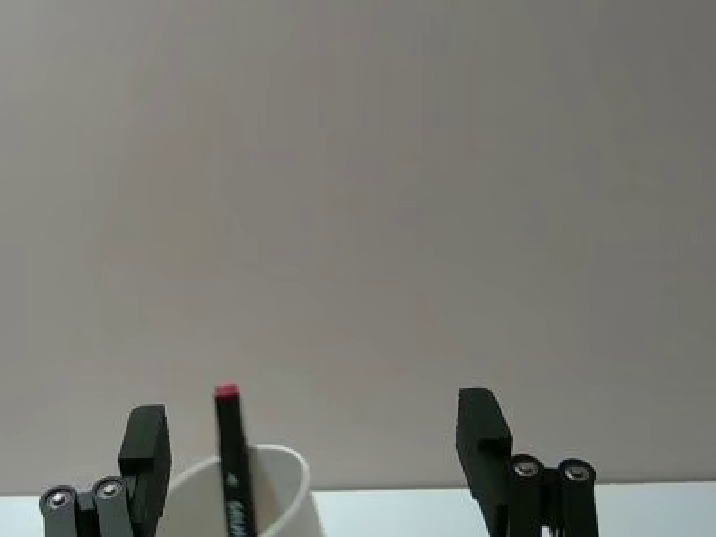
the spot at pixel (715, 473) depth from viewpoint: 412 mm
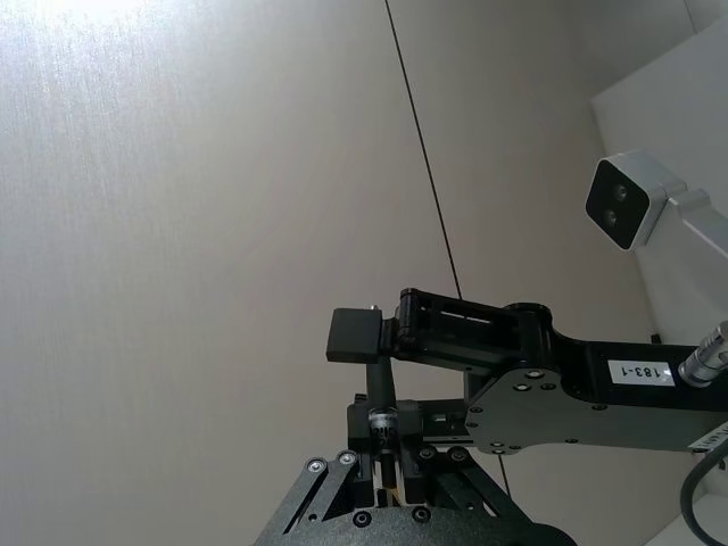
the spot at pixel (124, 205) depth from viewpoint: 387 mm
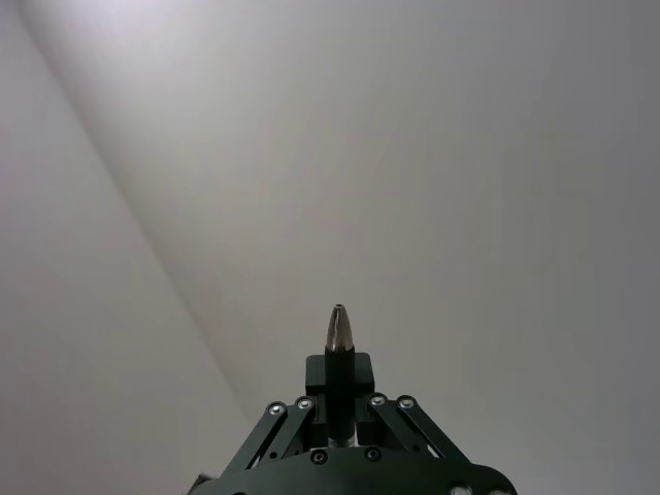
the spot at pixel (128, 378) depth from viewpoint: 695 mm
